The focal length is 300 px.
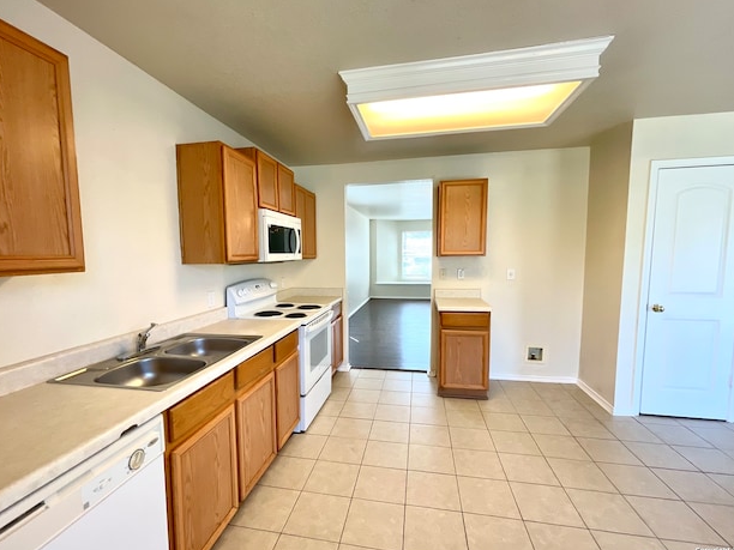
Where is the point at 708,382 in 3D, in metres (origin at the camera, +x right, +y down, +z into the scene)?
(2.78, 0.88, 2.44)

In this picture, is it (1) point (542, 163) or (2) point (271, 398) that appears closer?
(2) point (271, 398)

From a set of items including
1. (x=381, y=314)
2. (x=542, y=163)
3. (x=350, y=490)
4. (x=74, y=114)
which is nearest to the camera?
(x=74, y=114)

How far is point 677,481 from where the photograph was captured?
1831 mm

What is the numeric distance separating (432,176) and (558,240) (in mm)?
1472

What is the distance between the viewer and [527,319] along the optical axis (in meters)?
3.25

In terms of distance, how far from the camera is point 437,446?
86.9 inches

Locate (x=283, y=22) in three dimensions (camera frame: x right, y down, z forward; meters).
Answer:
(-0.38, -1.16, 1.38)

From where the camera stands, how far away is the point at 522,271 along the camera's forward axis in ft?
10.6

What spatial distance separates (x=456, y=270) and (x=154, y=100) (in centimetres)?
290

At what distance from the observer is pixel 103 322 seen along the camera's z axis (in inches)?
59.6

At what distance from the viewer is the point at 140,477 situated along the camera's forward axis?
1.01 meters

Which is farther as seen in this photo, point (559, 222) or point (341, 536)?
point (559, 222)

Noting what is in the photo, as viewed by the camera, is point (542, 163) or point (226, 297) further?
point (542, 163)

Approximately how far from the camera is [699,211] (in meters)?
2.35

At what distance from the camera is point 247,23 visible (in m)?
1.39

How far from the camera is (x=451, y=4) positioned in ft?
4.22

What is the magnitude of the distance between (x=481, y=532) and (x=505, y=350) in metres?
2.10

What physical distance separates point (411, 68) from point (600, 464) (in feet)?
9.07

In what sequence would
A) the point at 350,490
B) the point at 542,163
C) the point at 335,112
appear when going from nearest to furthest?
the point at 350,490 < the point at 335,112 < the point at 542,163

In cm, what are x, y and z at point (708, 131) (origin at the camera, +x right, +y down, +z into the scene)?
(260, -110, 229)

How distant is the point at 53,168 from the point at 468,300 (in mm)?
3162

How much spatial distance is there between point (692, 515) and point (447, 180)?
2902 mm
